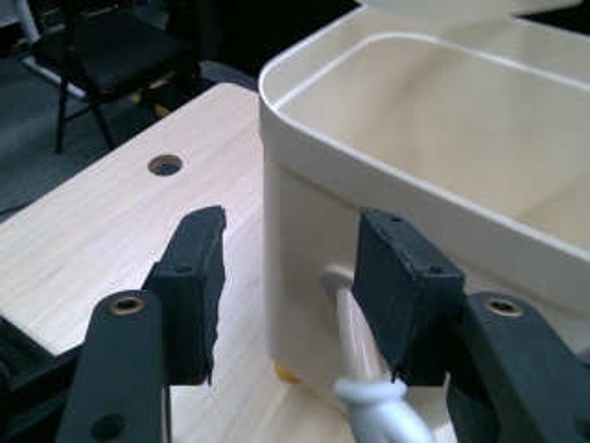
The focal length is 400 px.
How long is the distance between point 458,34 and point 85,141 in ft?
5.349

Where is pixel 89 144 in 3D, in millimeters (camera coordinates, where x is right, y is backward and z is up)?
(-831, -1543, 310)

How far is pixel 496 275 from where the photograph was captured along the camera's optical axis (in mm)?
134

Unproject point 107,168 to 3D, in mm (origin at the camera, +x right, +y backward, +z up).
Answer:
(-270, -554, 76)

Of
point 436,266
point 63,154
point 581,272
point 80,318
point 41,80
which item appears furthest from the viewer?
point 41,80

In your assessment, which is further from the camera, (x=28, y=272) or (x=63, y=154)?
(x=63, y=154)

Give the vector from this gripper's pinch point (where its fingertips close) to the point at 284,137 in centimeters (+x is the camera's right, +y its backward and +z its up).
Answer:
(-0.3, -3.8, 3.9)

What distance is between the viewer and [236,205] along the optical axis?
532 mm

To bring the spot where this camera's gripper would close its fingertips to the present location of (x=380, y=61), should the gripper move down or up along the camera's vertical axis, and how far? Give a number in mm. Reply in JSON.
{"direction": "up", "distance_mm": 110}

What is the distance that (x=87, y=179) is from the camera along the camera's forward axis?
1.754ft

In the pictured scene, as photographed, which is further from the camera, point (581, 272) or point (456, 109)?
point (456, 109)

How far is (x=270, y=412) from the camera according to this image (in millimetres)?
361

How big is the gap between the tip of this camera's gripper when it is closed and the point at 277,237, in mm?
87

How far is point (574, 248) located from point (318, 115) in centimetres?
14.5

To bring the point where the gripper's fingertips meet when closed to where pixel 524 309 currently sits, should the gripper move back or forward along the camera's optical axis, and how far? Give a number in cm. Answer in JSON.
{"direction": "back", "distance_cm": 4.1}

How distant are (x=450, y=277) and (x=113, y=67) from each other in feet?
4.247

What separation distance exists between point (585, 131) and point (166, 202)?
43.8cm

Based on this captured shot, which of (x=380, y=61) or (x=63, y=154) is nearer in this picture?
(x=380, y=61)

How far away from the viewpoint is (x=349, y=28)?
0.228m

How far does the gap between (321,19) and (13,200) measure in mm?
1253

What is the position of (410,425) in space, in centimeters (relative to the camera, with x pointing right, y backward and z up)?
(4.3, -15.4, -7.7)

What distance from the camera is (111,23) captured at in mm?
1321

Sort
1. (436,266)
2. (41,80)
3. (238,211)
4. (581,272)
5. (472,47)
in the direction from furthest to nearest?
(41,80), (238,211), (472,47), (581,272), (436,266)

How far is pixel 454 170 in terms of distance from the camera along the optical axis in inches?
11.39

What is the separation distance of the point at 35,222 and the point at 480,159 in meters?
0.493

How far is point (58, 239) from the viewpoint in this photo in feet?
1.515

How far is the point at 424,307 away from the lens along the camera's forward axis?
7.7 cm
